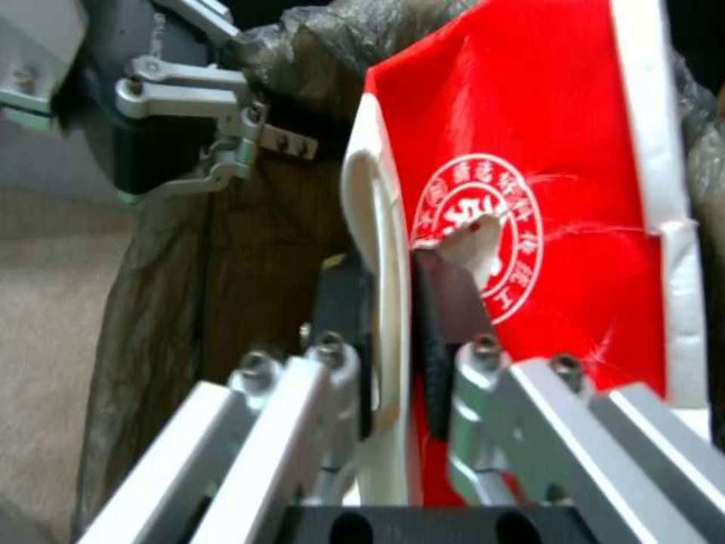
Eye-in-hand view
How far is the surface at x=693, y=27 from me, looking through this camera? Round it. 18 inches.
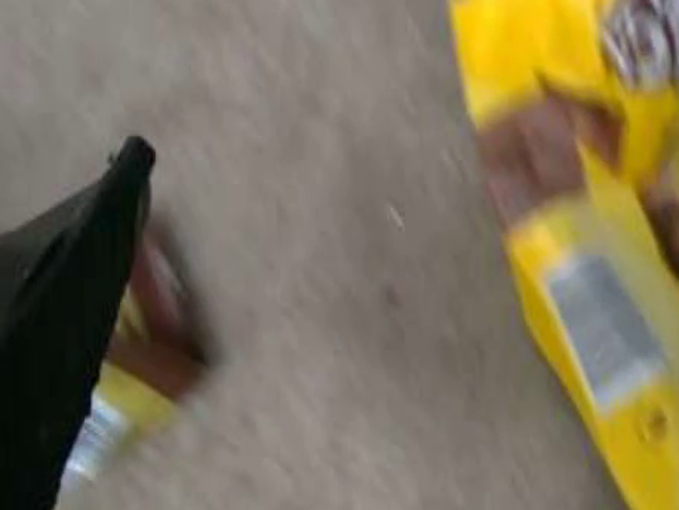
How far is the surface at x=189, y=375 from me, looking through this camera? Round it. 7 inches.
